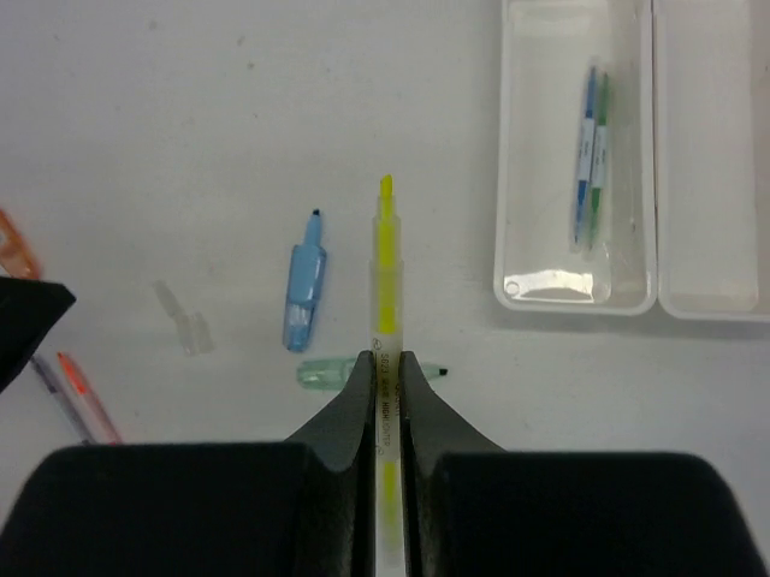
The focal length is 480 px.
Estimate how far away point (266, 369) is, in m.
0.376
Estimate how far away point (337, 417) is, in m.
0.095
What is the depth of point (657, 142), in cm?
29.7
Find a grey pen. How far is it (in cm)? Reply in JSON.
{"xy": [49, 379], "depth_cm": 39.9}
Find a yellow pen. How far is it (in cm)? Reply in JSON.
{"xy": [386, 259], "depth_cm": 13.1}
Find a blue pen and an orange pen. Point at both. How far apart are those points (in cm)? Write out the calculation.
Blue pen: pixel (308, 257), depth ≈ 36.9 cm
Orange pen: pixel (76, 378), depth ≈ 39.3 cm
Difference in the image plane ≈ 22.3 cm
Depth difference = 39.3 − 36.9 = 2.4 cm
Straight-line distance = √(difference in the image plane² + depth difference²) = √(22.3² + 2.4²) = 22.4 cm
